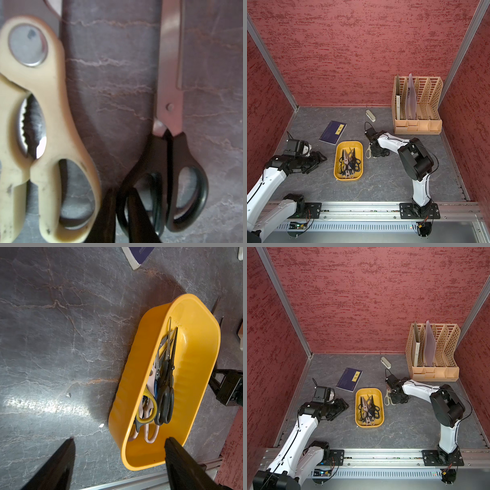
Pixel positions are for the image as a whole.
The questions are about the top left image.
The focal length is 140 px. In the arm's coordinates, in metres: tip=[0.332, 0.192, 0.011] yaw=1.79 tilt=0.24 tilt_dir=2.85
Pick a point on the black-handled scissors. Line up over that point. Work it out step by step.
Black-handled scissors: at (170, 109)
Spot straight below the gripper: (121, 197)
Offset right in the picture ≈ 0.029 m
Offset up in the picture ≈ 0.058 m
Picture right, in the arm's axes = (cos(yaw), sin(yaw)) = (cos(1.79), sin(1.79)) = (-0.217, 0.976)
Picture up, in the arm's axes = (-sin(yaw), cos(yaw)) = (-0.976, -0.217)
Move = offset right · picture right + offset up · picture up = 0.029 · (-0.217, 0.976) + 0.058 · (-0.976, -0.217) = (-0.063, 0.016) m
Goal = tip + move = (0.332, 0.192) + (-0.063, 0.016) = (0.269, 0.208) m
Length of the move = √((-0.063)² + 0.016²) = 0.065 m
Lined up to begin with (within 0.02 m)? 0.065 ≥ 0.02, so no
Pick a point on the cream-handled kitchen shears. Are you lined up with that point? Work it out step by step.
Cream-handled kitchen shears: at (54, 105)
Spot straight below the gripper: (121, 197)
Offset right in the picture ≈ -0.034 m
Offset up in the picture ≈ 0.062 m
Picture right, in the arm's axes = (cos(yaw), sin(yaw)) = (cos(1.79), sin(1.79)) = (-0.217, 0.976)
Picture up, in the arm's axes = (-sin(yaw), cos(yaw)) = (-0.976, -0.217)
Move = offset right · picture right + offset up · picture up = -0.034 · (-0.217, 0.976) + 0.062 · (-0.976, -0.217) = (-0.053, -0.047) m
Goal = tip + move = (0.332, 0.192) + (-0.053, -0.047) = (0.279, 0.145) m
Length of the move = √((-0.053)² + (-0.047)²) = 0.071 m
Lined up (within 0.02 m)? 0.071 ≥ 0.02, so no
